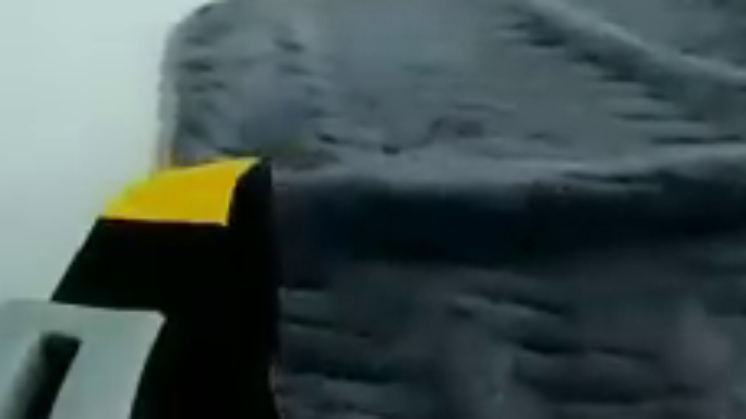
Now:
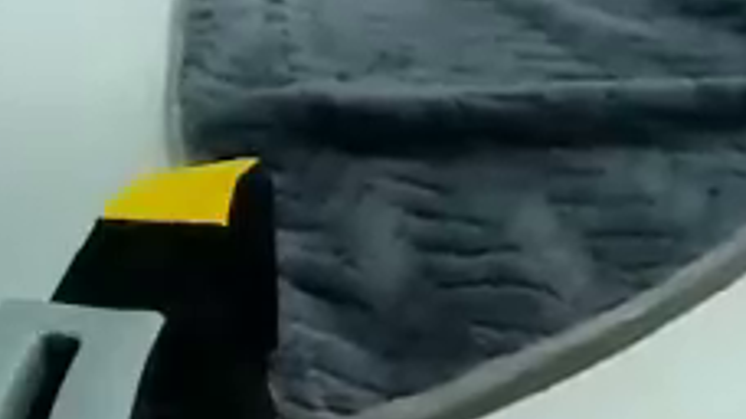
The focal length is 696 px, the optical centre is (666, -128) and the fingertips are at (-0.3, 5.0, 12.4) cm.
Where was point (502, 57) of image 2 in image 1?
[595, 118]
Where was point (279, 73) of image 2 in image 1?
[307, 146]
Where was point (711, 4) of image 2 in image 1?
out of view
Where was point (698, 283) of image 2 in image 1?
out of view
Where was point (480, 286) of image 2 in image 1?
out of view
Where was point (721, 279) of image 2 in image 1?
out of view
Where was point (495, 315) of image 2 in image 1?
out of view
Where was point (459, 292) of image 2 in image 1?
out of view
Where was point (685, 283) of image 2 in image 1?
out of view
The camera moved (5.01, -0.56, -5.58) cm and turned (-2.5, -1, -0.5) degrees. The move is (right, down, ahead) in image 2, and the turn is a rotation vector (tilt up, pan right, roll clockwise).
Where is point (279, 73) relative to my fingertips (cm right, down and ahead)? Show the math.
Same point in image 1: (307, 146)
Lens distortion: too large to triangulate
Depth ≈ 25.4 cm
Right of the camera ≈ -16.5 cm
Down from the camera ≈ 8.6 cm
Offset = (right, down, depth) - fingertips = (-16.5, 8.6, 25.4) - (-0.3, 5.0, 12.4) = (-16.2, 3.6, 13.0) cm
Between the fingers? no
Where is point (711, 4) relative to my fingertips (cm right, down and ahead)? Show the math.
Same point in image 1: out of view, so can't triangulate
Depth ≈ 34.5 cm
Right of the camera ≈ 2.3 cm
Down from the camera ≈ 6.7 cm
Offset = (right, down, depth) - fingertips = (2.3, 6.7, 34.5) - (-0.3, 5.0, 12.4) = (2.6, 1.7, 22.1) cm
Between the fingers? no
